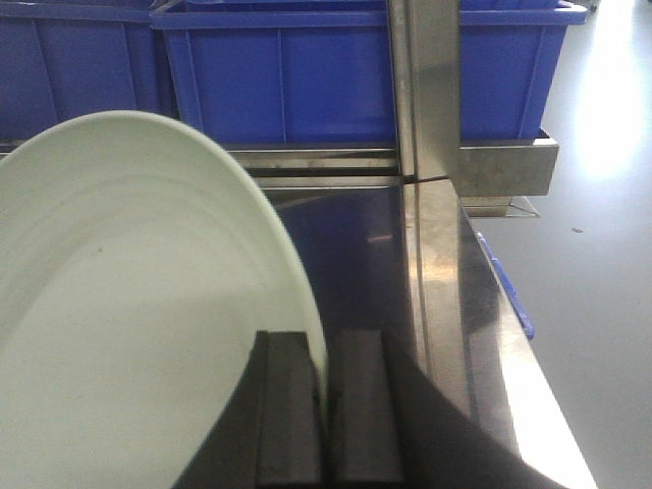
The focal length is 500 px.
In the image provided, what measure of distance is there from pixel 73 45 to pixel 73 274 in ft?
1.846

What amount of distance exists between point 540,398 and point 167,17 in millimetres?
524

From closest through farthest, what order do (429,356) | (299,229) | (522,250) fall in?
(429,356), (299,229), (522,250)

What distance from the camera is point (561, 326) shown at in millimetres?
1351

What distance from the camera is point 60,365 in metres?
0.184

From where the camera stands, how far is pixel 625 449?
3.426ft

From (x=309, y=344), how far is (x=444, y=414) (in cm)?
3.2

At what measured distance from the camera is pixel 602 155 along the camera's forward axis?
2126mm

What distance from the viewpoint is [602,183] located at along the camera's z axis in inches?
75.91

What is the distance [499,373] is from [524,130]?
38.8 centimetres

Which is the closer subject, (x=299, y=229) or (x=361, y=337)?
(x=361, y=337)

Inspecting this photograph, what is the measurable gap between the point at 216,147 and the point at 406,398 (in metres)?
0.089

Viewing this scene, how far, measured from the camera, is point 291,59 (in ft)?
1.963

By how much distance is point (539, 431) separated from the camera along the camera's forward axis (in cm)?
29.5

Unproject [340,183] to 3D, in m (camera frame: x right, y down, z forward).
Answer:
(0.022, -0.053, 0.610)

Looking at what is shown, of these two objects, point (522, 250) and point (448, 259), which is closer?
point (448, 259)

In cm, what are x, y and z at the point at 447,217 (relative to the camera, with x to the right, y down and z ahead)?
(12.6, -1.0, 50.9)

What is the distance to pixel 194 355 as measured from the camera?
16.6 centimetres

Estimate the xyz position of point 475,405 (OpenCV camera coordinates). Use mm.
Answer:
(95, 110, 315)

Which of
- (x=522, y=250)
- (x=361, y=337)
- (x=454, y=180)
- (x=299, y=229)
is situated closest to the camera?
(x=361, y=337)

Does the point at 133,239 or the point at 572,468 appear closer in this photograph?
the point at 133,239

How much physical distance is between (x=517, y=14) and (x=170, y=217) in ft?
1.726

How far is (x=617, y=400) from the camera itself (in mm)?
1141
